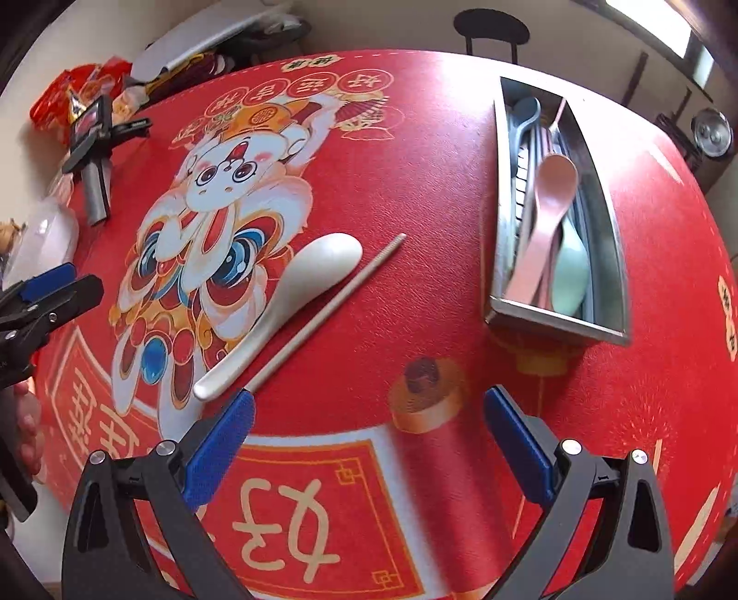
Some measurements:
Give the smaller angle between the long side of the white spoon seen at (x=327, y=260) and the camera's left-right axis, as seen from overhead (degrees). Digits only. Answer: 44
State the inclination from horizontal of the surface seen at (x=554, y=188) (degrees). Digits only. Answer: 13
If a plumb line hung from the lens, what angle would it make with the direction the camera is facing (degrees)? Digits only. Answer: 22
